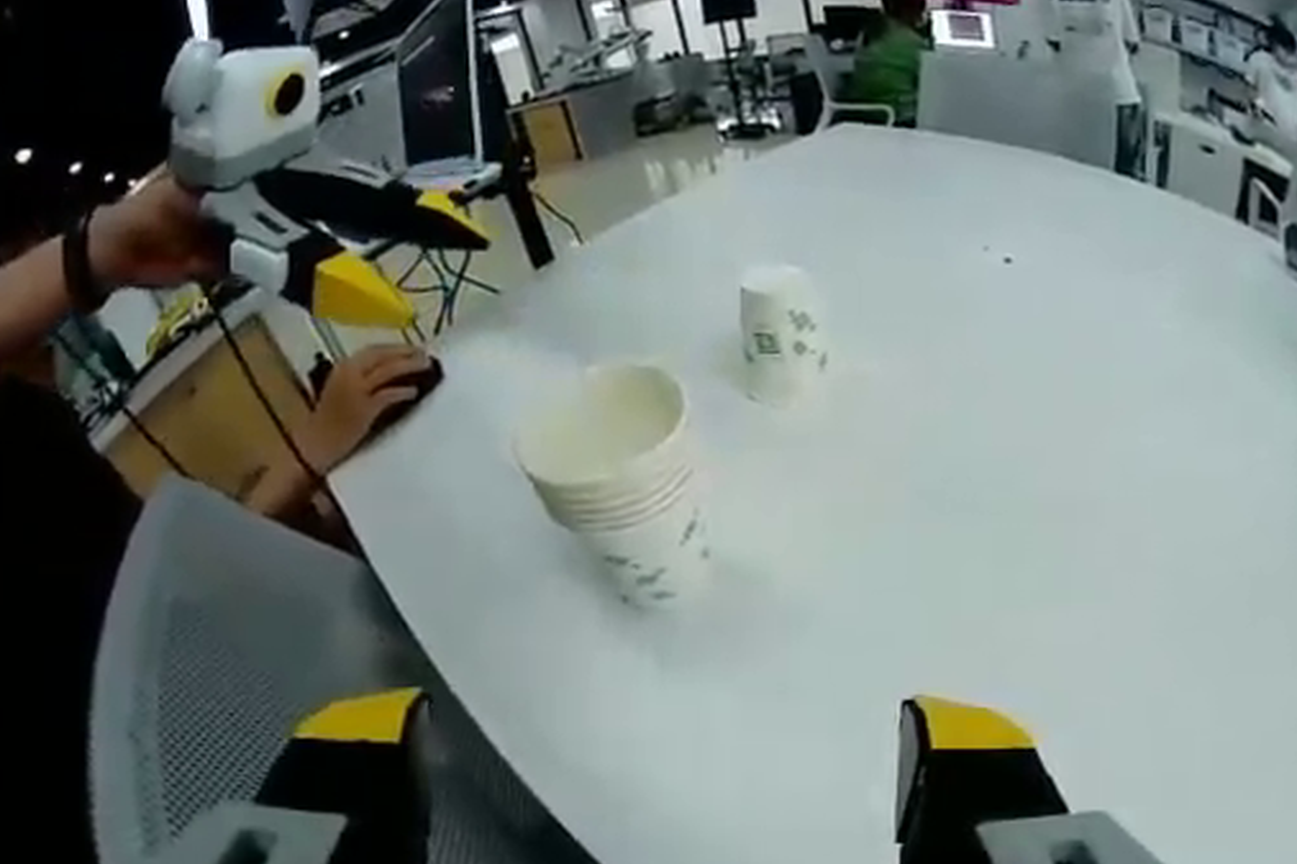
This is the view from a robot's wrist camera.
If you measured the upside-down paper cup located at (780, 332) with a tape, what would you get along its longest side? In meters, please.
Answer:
About 0.094 m
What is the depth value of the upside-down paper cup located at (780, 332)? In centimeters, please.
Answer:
About 33.4 cm
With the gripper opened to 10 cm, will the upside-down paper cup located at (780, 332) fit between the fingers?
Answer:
Yes
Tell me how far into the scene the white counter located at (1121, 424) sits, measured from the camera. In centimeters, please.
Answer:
About 27.6 cm
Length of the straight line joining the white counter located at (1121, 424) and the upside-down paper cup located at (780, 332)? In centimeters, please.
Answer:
About 26.1 cm
